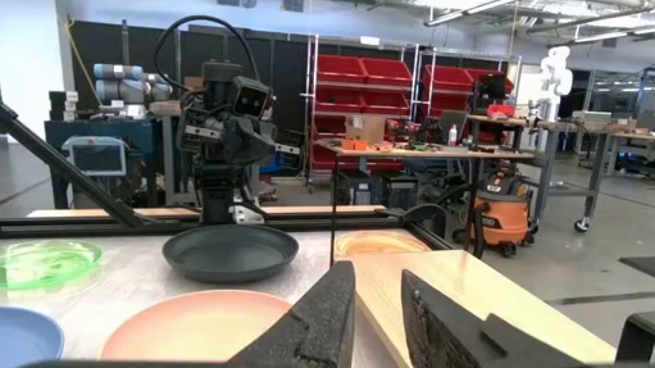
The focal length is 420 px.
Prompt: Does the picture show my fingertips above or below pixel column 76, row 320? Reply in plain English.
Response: In the picture, the fingertips are above pixel column 76, row 320.

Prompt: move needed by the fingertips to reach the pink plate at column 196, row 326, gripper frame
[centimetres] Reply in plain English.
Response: Measured from the fingertips in the gripper frame, the pink plate at column 196, row 326 lies 15.1cm left, 21.5cm down and 26.5cm forward.

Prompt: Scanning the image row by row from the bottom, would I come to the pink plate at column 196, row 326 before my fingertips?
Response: Yes.

